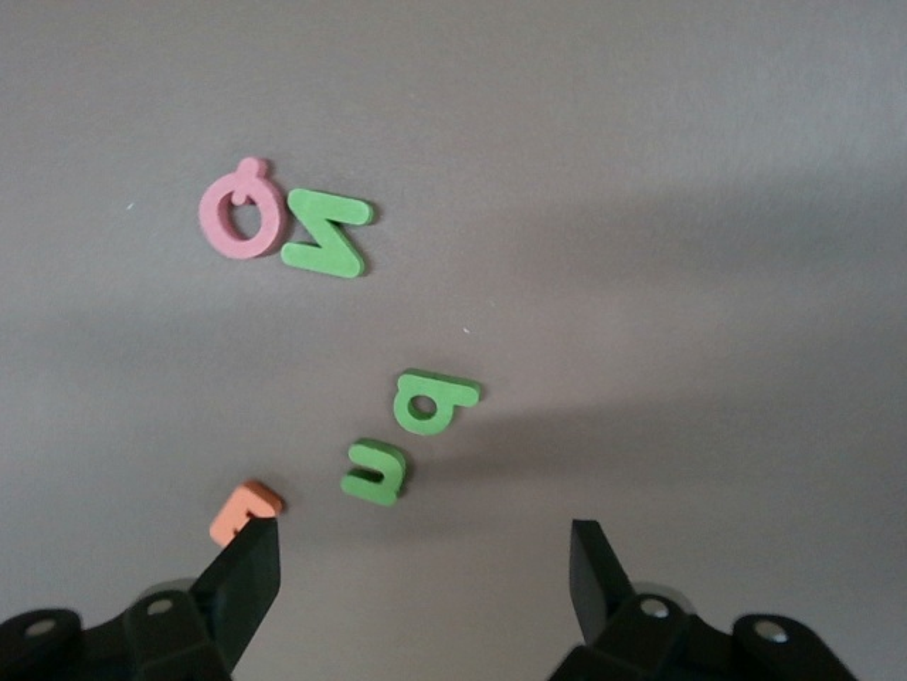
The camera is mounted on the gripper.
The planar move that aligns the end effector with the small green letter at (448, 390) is 0.3 in right and 1.6 in up.
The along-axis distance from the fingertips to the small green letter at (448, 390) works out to 2.2 in.
